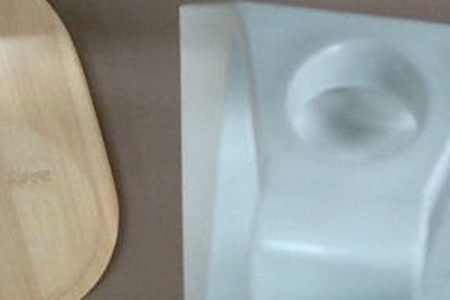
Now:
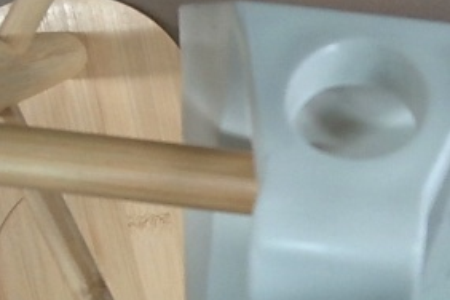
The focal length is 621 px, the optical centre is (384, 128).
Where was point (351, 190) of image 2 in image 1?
moved
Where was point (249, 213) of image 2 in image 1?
moved
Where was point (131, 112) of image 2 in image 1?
[5, 71]
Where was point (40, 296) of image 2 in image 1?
out of view
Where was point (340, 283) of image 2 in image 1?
moved
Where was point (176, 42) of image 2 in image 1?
[51, 4]
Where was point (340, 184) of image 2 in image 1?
moved
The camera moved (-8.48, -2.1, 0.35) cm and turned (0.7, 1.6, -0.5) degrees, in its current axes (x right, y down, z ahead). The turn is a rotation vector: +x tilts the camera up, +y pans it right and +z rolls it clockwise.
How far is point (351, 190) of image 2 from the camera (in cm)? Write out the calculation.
Match in image 1: it moved, so can't triangulate
Depth ≈ 9.3 cm
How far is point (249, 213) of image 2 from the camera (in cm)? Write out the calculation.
Match in image 1: it moved, so can't triangulate
Depth ≈ 9.4 cm
